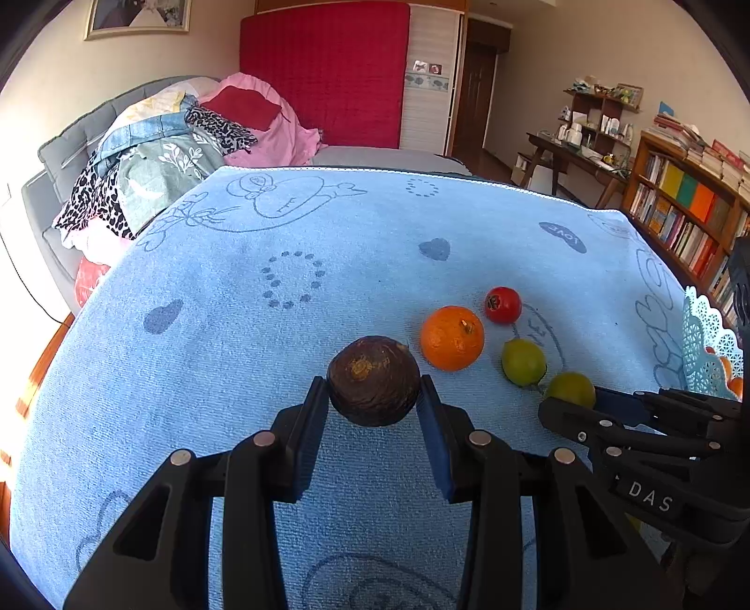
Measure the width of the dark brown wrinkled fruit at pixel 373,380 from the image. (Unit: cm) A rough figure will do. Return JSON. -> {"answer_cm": 4}
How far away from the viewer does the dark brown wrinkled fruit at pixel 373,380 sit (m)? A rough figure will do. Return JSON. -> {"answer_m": 0.11}
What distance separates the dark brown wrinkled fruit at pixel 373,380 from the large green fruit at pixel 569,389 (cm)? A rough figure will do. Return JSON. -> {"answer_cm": 12}
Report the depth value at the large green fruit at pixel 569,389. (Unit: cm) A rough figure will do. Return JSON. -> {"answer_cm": 13}
